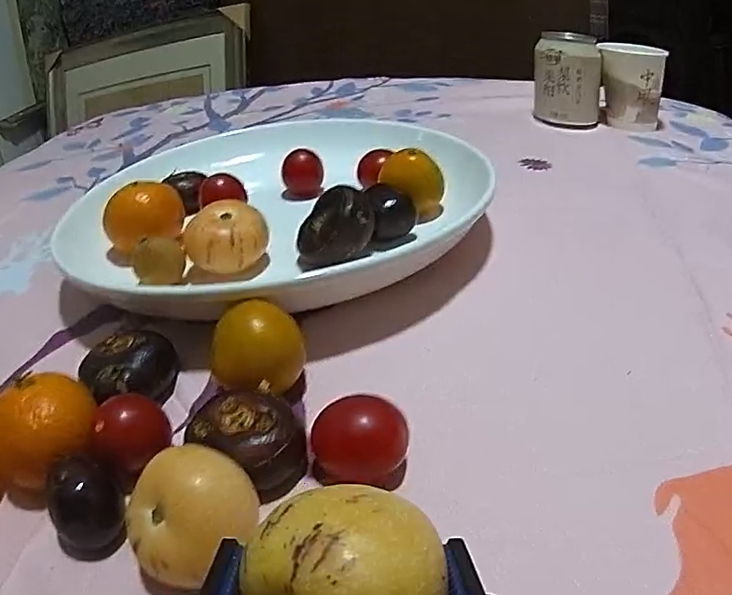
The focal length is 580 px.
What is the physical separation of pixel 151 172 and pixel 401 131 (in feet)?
0.593

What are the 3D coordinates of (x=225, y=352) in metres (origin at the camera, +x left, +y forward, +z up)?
(0.052, 0.206, -0.020)

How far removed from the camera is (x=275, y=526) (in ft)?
0.329

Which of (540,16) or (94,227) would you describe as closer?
(94,227)

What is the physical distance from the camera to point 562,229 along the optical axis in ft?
1.080

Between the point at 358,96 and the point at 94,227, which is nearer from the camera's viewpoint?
the point at 94,227

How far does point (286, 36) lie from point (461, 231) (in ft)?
4.243

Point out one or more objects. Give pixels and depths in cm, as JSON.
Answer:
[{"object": "pink deer-print tablecloth", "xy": [667, 332], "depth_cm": 24.0}, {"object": "paper cup", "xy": [635, 89], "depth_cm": 49.0}, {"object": "can", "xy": [566, 79], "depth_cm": 49.5}]

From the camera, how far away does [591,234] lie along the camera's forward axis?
12.73 inches

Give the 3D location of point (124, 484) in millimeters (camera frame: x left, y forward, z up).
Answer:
(84, 178, -62)

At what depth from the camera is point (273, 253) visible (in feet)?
1.005

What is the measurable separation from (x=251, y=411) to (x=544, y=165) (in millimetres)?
329

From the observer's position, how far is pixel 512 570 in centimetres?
15.0

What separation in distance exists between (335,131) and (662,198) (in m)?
0.243

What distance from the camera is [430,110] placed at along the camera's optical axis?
56.6 cm

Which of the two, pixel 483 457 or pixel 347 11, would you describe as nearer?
pixel 483 457

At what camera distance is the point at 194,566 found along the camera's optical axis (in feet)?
0.447

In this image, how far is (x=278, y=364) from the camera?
206 mm
